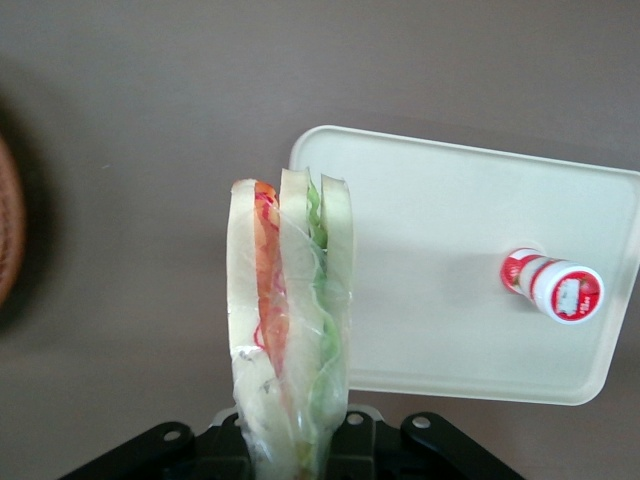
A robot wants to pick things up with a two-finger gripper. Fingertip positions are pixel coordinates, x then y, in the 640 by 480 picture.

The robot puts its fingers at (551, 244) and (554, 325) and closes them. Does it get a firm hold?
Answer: Yes

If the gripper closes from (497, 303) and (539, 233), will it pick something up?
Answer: No

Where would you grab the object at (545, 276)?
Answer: [[532, 319], [572, 250]]

